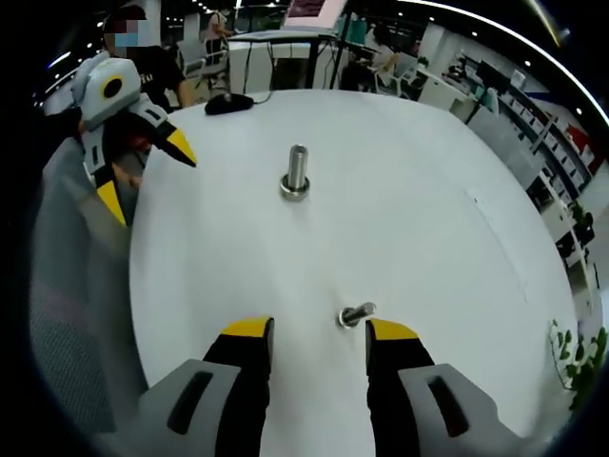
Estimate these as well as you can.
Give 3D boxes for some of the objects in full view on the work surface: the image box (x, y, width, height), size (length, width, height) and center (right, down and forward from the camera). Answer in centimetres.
1. silver metal bolt: [338, 302, 38, 26], [1.8, 1.2, 5.8], [4.0, 7.2, 15.1] cm
2. silver metal bolt: [280, 145, 30, 57], [3.2, 2.8, 6.7], [-1.0, -5.7, 22.3] cm

